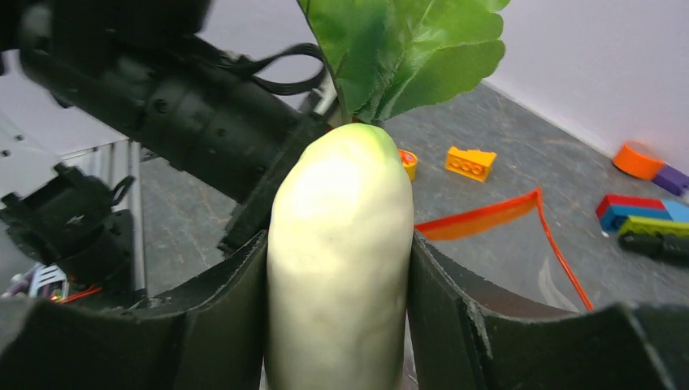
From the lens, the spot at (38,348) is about 36mm away.
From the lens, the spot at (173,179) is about 563mm away.
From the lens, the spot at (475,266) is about 422mm away.
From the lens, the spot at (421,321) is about 109mm away.
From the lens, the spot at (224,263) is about 103mm away.
